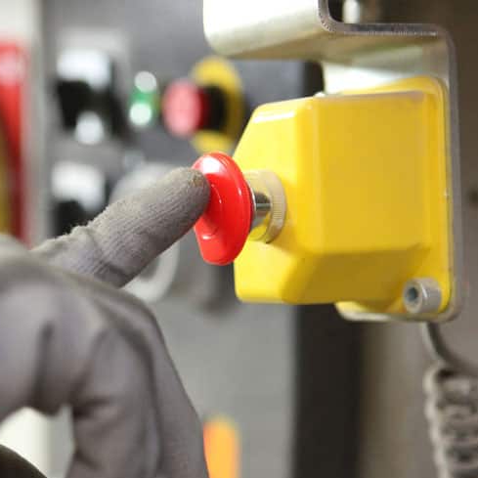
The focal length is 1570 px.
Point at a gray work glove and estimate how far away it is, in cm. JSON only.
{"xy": [45, 363], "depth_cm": 51.2}
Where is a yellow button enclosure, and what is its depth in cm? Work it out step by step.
Location: (354, 198)
Edges: (317, 302), (393, 83)
Span in pixels = sqrt((393 - 317)**2 + (302 - 83)**2) = 232 px
Physical span ~ 8.5 cm
Depth = focal length * physical span / span in pixels = 1570 * 8.5 / 232 = 57.5 cm
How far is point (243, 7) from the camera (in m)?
0.605
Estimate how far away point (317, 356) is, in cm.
75.5
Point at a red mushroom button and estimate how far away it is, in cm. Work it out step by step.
Location: (224, 209)
Edges: (223, 153), (223, 264)
Span in pixels = 264 - 153 = 111 px
Physical span ~ 4.0 cm
Depth = focal length * physical span / span in pixels = 1570 * 4.0 / 111 = 56.6 cm
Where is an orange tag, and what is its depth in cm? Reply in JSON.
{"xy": [223, 465], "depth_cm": 82.6}
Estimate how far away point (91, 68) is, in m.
0.910
